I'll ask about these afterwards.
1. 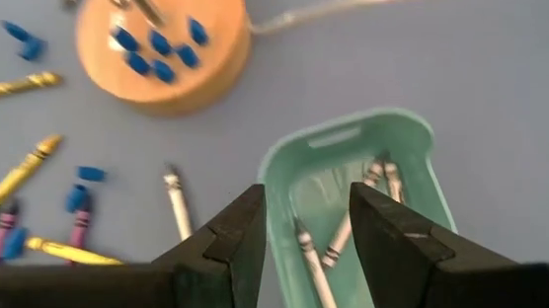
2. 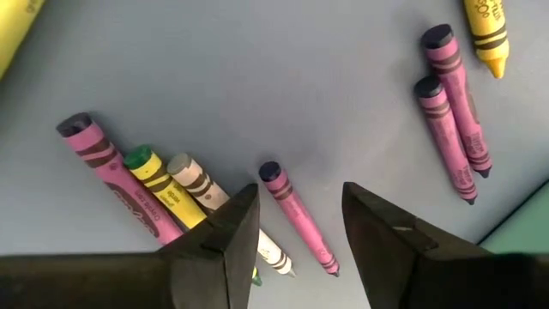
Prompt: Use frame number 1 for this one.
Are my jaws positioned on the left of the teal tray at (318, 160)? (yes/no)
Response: yes

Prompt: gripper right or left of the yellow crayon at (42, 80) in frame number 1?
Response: right

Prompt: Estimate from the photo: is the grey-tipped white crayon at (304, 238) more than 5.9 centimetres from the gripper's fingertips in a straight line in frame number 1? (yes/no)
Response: yes

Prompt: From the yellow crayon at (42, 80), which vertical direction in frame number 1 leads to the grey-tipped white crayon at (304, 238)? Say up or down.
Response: down

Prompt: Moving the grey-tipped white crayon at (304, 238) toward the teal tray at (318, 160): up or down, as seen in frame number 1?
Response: up

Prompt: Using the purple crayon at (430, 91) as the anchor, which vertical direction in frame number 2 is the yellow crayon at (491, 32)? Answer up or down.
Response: up

